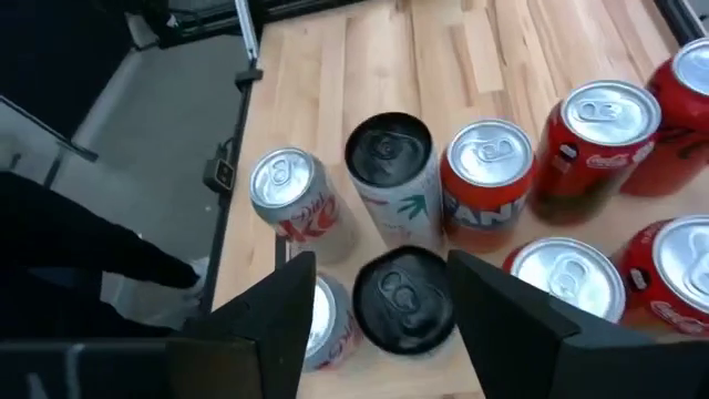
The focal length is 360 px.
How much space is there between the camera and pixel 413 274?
183mm

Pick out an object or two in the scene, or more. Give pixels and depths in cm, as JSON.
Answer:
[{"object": "black-topped cans", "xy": [409, 298], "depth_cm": 17.8}]

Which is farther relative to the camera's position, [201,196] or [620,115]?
[201,196]

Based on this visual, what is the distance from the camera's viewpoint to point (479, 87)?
59.5 cm

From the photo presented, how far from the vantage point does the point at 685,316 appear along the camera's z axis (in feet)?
0.590

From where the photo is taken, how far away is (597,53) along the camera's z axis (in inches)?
22.38

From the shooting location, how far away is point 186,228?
168.6 centimetres

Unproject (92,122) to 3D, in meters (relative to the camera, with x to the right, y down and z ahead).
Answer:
(-1.627, -0.500, 2.236)

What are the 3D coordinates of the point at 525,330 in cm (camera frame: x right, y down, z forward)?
(3.2, 2.4, 6.6)

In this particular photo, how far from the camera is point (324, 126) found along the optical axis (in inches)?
25.14

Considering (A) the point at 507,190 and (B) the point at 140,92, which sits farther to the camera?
(B) the point at 140,92

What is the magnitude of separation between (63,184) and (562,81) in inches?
98.22

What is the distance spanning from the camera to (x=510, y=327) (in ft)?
0.236

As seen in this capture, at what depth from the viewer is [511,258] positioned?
0.700 ft

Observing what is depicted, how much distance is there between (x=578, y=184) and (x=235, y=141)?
577 mm

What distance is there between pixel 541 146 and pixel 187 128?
2.083 meters

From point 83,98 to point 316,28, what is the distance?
2150 millimetres

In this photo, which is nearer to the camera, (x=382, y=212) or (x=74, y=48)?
(x=382, y=212)
